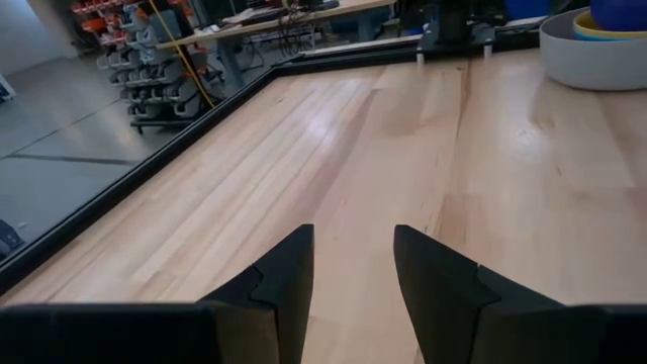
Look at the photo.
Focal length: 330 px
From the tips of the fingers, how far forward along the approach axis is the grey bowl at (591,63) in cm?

28.5

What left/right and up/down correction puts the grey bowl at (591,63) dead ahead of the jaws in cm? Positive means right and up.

28.1, 6.0

